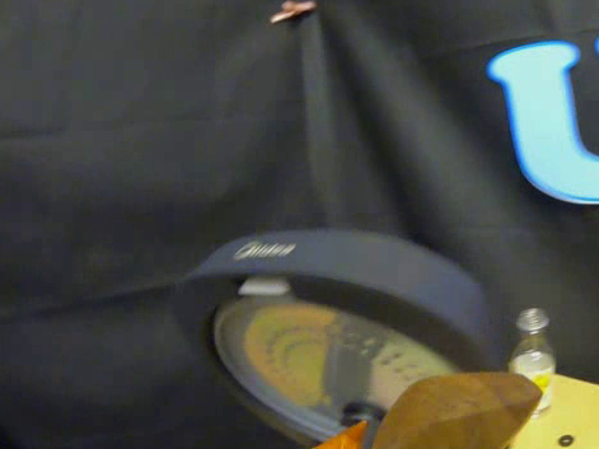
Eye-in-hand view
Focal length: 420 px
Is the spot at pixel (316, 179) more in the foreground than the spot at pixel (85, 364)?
No
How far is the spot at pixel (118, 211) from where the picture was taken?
85.1 centimeters
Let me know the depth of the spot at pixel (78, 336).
78.1 centimeters
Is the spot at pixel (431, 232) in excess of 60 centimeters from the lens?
Yes
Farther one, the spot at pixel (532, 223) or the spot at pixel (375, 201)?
The spot at pixel (375, 201)
